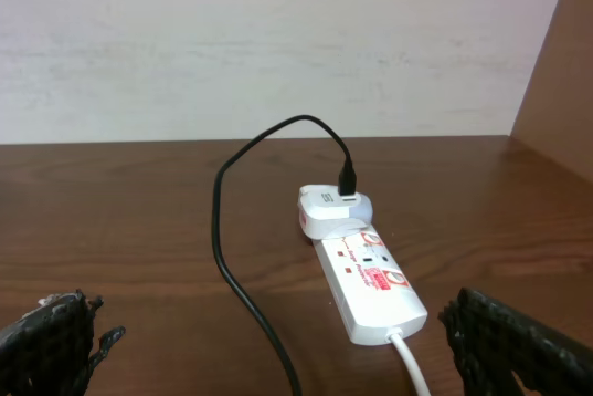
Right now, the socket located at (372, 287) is 21.4 cm from the gripper tips.
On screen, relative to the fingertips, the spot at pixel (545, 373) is lower.
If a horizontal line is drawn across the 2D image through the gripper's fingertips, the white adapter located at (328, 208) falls above it.
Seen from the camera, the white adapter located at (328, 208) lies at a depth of 34.5 cm.
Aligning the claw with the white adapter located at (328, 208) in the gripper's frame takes 6.0 cm right and 8.3 cm down.
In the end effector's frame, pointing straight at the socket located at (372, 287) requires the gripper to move down.
